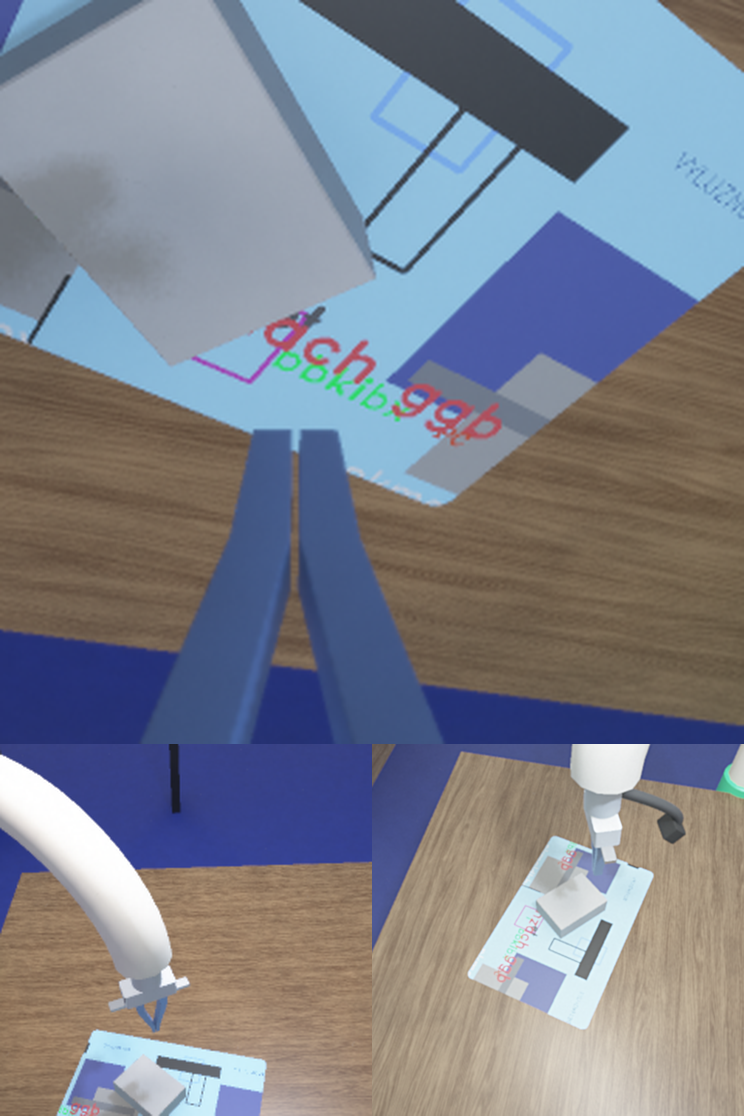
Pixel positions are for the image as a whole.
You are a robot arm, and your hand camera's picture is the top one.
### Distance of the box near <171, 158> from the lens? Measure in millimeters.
Around 181 mm

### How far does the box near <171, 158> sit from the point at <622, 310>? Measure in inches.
Around 6.9 in

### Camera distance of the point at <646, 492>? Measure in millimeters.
Around 364 mm

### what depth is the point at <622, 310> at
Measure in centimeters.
Around 28.3 cm

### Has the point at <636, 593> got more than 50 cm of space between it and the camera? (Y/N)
N

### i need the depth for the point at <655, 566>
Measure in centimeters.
Around 41.0 cm

